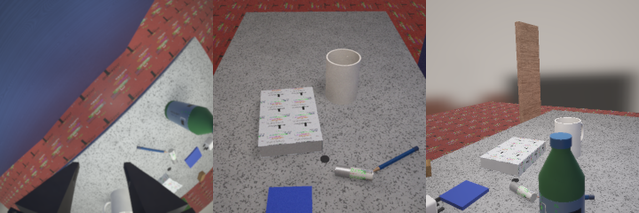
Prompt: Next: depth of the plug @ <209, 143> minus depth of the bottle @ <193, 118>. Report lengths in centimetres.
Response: 13 centimetres

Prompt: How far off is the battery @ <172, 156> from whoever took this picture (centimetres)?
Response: 33 centimetres

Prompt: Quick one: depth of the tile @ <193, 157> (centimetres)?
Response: 35 centimetres

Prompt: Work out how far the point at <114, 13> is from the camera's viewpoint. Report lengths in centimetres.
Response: 22 centimetres

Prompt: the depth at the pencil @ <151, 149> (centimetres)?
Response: 33 centimetres

